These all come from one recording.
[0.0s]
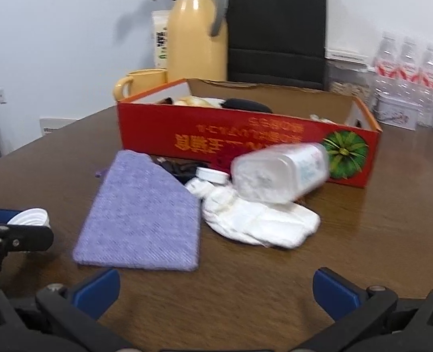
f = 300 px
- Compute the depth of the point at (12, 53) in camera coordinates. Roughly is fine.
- The point at (12, 53) sits about 117 cm away.
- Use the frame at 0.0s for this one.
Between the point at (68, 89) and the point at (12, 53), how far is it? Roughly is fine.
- ~50 cm
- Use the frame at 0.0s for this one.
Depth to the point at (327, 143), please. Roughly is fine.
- 31 cm, roughly.
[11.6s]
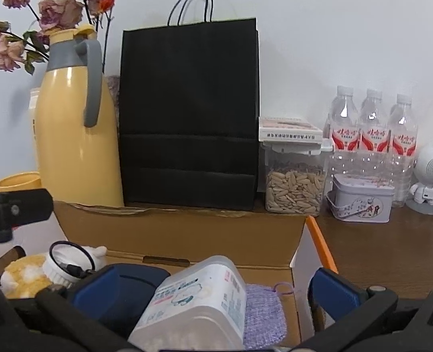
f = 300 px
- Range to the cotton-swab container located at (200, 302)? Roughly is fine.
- Depth: 15 cm.
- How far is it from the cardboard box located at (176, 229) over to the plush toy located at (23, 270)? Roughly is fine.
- Looks like 17 cm.
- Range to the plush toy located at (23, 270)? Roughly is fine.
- That's 22 cm.
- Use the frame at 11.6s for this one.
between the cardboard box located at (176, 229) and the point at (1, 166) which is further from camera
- That would be the point at (1, 166).
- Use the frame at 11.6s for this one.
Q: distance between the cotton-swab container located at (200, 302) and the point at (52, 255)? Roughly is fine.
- Straight line: 16 cm.
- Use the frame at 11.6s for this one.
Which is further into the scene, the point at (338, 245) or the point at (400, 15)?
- The point at (400, 15) sits farther back.
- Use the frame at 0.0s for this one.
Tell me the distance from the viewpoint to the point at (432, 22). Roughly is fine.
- 56 cm.
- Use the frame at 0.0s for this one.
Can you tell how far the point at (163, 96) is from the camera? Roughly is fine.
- About 48 cm.
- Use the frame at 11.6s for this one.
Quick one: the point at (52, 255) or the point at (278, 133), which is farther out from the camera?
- That's the point at (278, 133).
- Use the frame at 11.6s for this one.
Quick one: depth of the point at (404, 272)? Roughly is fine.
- It's roughly 31 cm from the lens.
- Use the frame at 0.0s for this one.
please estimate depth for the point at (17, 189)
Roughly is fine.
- Looks like 32 cm.
